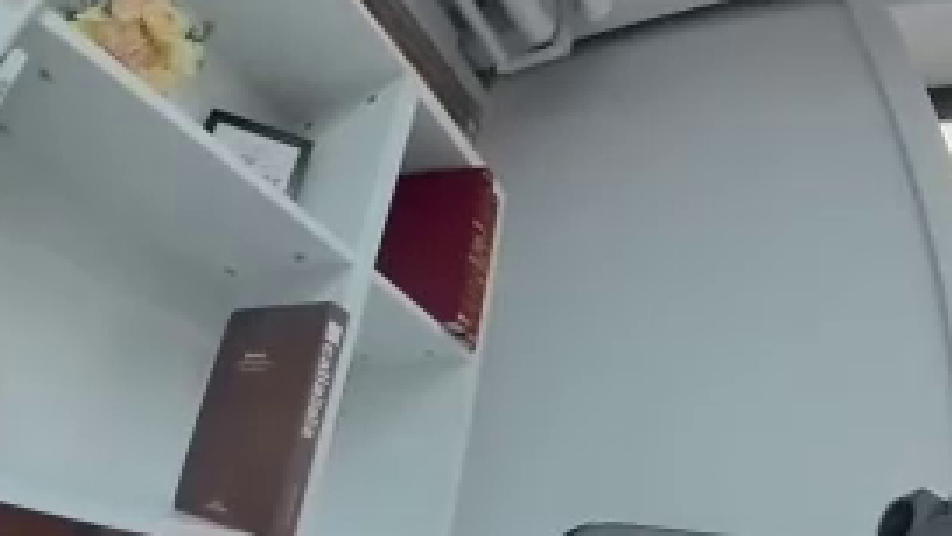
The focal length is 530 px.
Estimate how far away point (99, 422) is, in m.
0.566
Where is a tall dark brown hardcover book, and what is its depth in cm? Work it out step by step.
Pixel: (271, 380)
Edge pixels: (232, 528), (288, 308)
Size in pixels = √((288 - 232)² + (528 - 308)²) = 227 px
Actual size ≈ 23.5 cm
Distance from the camera = focal length · actual size / size in pixels = 530 · 23.5 / 227 = 54.9 cm
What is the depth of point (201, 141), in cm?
42.4
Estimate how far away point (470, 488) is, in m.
1.041
